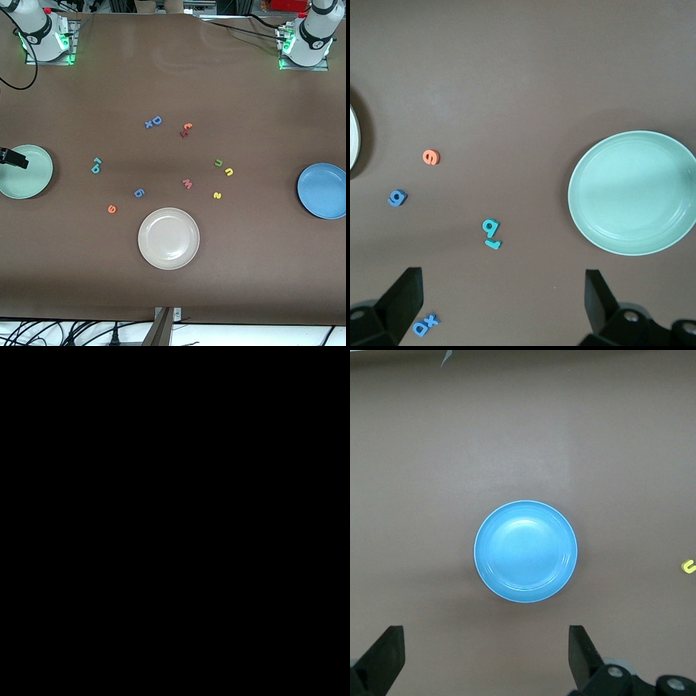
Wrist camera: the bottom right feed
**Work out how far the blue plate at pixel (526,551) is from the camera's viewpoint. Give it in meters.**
roughly 0.55 m

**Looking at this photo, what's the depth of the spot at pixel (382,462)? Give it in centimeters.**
roughly 53 cm

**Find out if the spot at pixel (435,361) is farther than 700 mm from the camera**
no

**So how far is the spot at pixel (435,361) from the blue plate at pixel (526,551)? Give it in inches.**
roughly 16 in

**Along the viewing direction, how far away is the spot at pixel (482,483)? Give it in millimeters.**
roughly 544 mm

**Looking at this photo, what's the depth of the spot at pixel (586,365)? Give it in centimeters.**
roughly 55 cm

